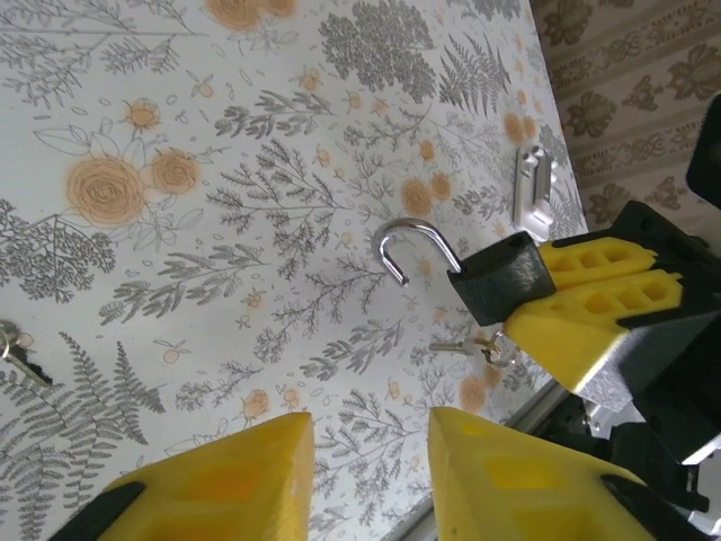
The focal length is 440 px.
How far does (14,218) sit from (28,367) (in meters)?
0.08

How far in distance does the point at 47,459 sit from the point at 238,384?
0.11 metres

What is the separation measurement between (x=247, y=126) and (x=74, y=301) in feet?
0.53

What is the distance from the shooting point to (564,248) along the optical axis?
183mm

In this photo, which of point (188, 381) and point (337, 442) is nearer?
point (188, 381)

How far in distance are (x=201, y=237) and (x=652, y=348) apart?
25.2cm

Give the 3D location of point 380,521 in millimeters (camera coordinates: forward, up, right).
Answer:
(350, -201, 13)

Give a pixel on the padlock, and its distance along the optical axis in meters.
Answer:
[501,276], 0.151 meters

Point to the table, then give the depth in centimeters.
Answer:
(224, 134), 30.5 centimeters

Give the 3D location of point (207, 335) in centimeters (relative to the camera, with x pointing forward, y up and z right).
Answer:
(28.1, -4.1, -10.1)

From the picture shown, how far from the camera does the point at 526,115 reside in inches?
22.59

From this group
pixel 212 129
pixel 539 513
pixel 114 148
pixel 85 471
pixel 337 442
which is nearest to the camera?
pixel 539 513

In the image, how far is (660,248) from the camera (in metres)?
0.19

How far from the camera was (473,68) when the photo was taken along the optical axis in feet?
1.67

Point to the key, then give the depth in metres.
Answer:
[21,363], 0.220 metres

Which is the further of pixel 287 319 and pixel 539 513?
pixel 287 319

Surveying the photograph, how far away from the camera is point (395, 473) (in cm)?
36.6

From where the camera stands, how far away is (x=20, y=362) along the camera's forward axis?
0.720 ft

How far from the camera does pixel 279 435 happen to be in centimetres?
8.0

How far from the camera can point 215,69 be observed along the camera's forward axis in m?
0.31
